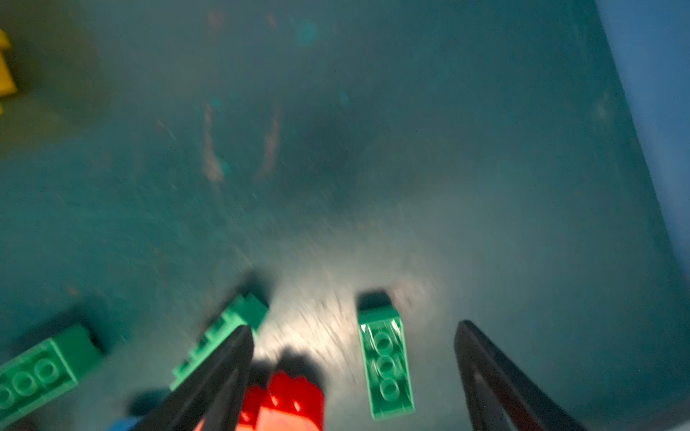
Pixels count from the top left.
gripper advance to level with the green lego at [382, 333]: 6 centimeters
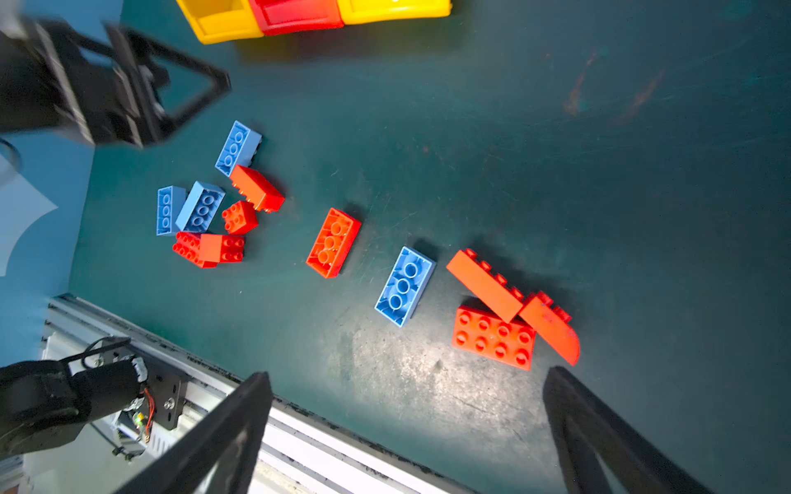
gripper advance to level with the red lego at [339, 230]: 21 centimeters
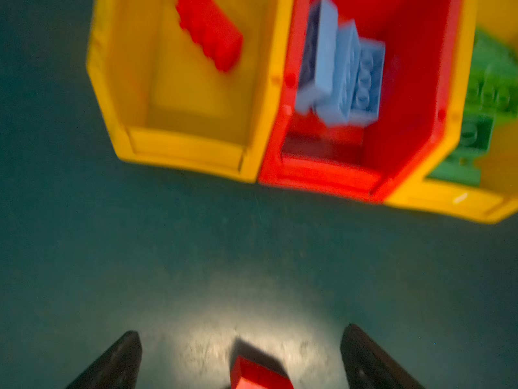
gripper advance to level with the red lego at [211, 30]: 17 centimeters
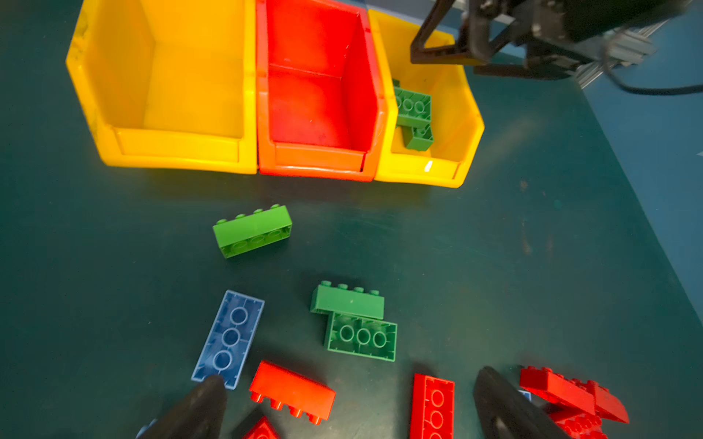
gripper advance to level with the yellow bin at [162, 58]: 26 centimeters
